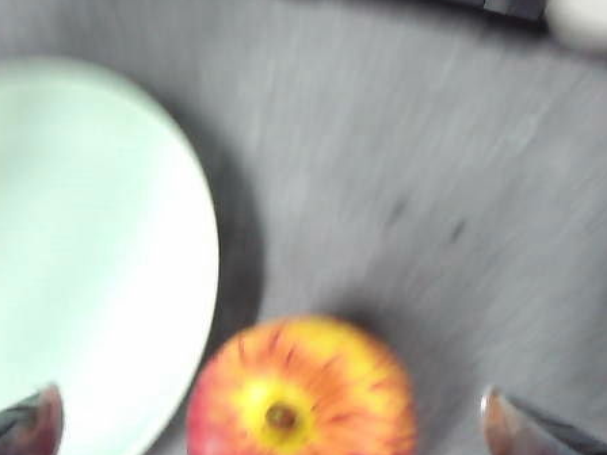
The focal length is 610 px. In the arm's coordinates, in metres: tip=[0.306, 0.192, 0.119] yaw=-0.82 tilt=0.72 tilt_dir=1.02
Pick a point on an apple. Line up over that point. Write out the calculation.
Apple: at (301, 423)
Spot straight below the gripper: (309, 422)
Error right in the image ~ -0.002 m
Error up in the image ~ 0.001 m
Image right, in the arm's axes = (cos(yaw), sin(yaw)) = (cos(-0.82), sin(-0.82)) = (0.682, -0.731)
Image up, in the arm's axes = (-sin(yaw), cos(yaw)) = (0.731, 0.682)
Move = error right * image right + error up * image up = -0.002 * (0.682, -0.731) + 0.001 * (0.731, 0.682) = (-0.001, 0.002) m
Goal = tip + move = (0.306, 0.192) + (-0.001, 0.002) = (0.305, 0.194) m
Distance to move = sqrt((-0.001)**2 + 0.002**2) = 0.002 m
Lined up to begin with (within 0.02 m)? 0.002 < 0.02, so yes
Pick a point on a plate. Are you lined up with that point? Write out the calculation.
Plate: at (27, 243)
Spot straight below the gripper: (309, 422)
Error right in the image ~ -0.139 m
Error up in the image ~ 0.087 m
Image right, in the arm's axes = (cos(yaw), sin(yaw)) = (cos(-0.82), sin(-0.82)) = (0.682, -0.731)
Image up, in the arm's axes = (-sin(yaw), cos(yaw)) = (0.731, 0.682)
Move = error right * image right + error up * image up = -0.139 * (0.682, -0.731) + 0.087 * (0.731, 0.682) = (-0.031, 0.161) m
Goal = tip + move = (0.306, 0.192) + (-0.031, 0.161) = (0.275, 0.353) m
Distance to move = sqrt((-0.031)**2 + 0.161**2) = 0.164 m
Lined up (within 0.02 m)? 0.164 >= 0.02, so no
